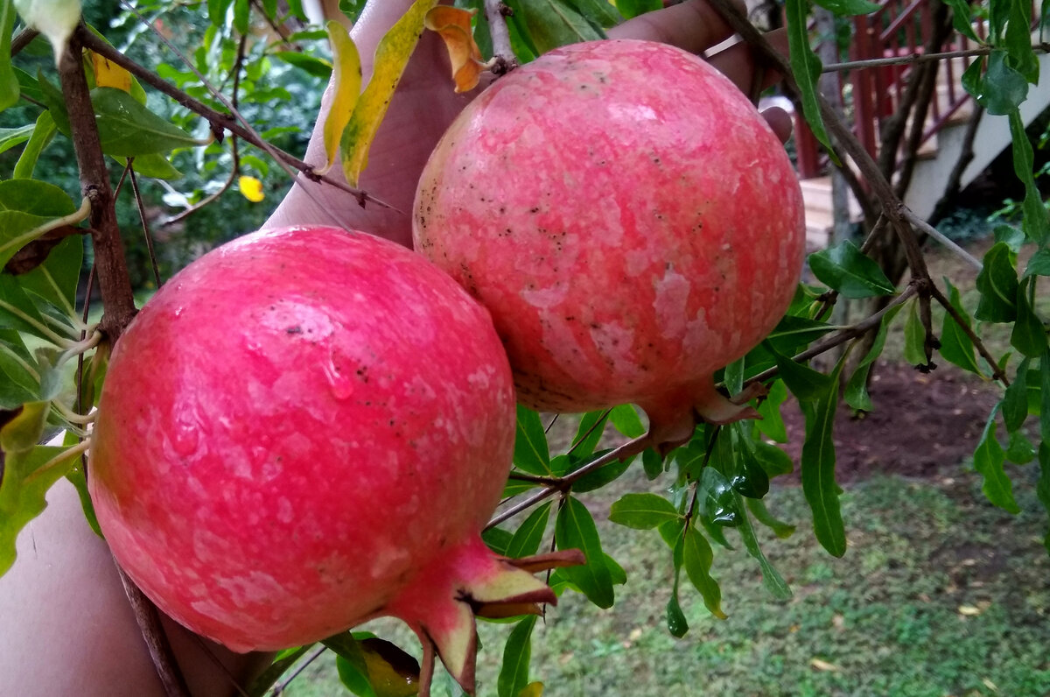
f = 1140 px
Q1. For this image, determine the depth of the yellow leaf at (340, 89).
A1. 26.6 cm.

Q2. How wide is the ripe pink pomegranate at (619, 227) where the fingers would close on it?
A2. 8.4 cm.

Q3. Estimate the actual length of the thin twig at (219, 119).
A3. 8.7 cm.

Q4. What's the depth to the ripe pink pomegranate at (619, 227)?
A4. 27.5 cm.

